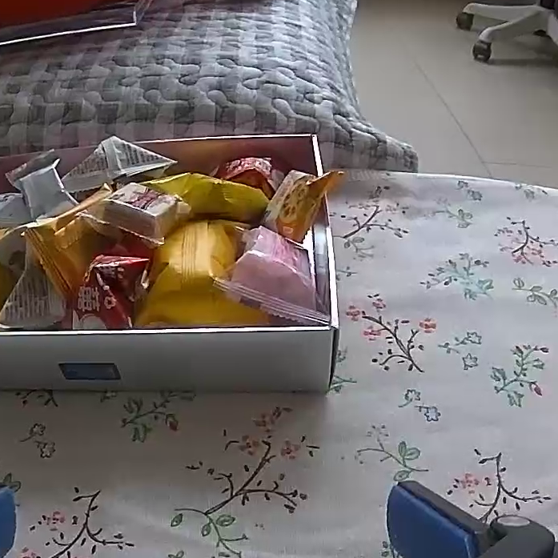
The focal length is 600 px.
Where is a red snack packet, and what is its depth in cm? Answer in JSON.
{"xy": [110, 291], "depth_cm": 29.1}
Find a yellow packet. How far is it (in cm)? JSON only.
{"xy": [212, 197], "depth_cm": 34.5}
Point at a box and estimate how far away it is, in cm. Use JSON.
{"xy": [243, 356], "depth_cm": 28.7}
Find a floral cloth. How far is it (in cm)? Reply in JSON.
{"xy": [523, 363], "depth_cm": 30.5}
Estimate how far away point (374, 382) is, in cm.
30.7
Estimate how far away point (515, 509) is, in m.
0.25
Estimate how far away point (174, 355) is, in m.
0.29
